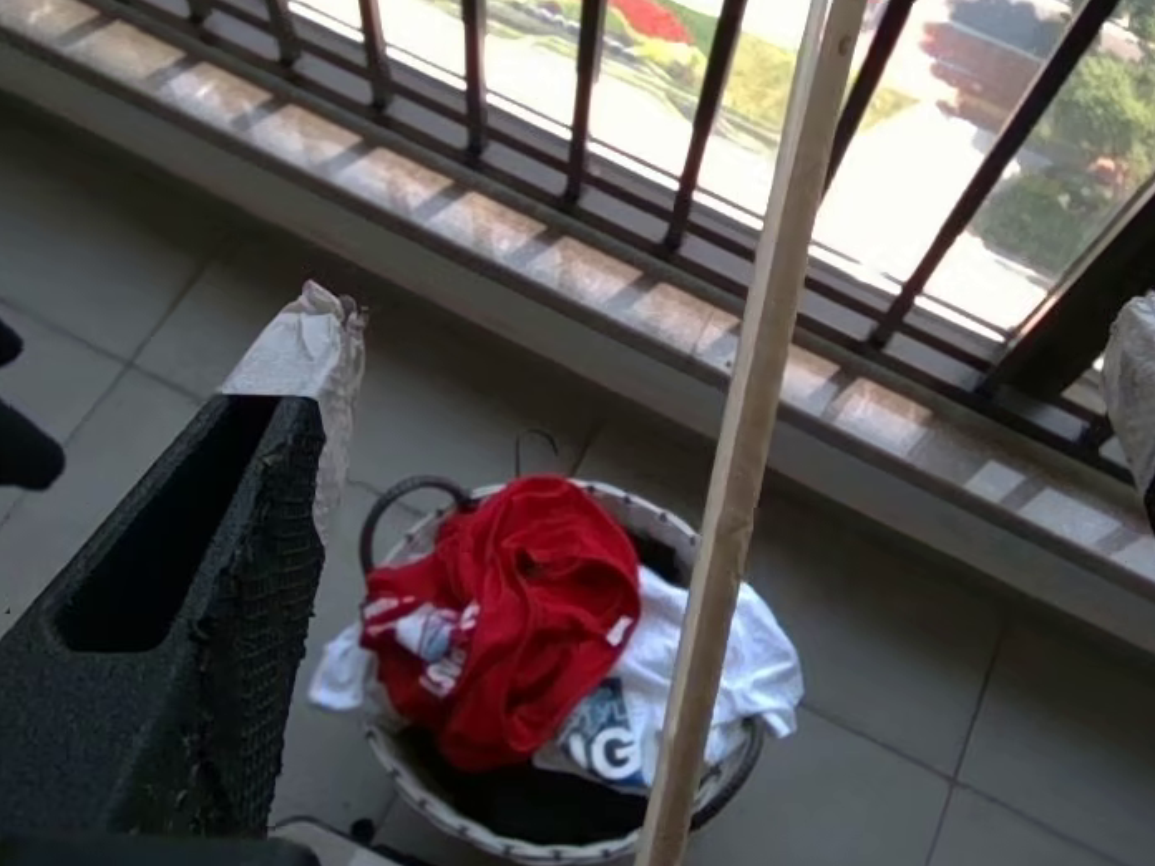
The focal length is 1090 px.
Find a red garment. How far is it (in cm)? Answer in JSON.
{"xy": [495, 632], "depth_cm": 92.8}
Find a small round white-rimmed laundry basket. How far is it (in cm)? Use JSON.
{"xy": [636, 513], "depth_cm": 107.6}
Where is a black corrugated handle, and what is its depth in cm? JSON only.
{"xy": [415, 483], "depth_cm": 100.6}
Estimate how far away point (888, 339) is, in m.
1.168
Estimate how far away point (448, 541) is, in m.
0.990
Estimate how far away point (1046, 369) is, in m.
1.123
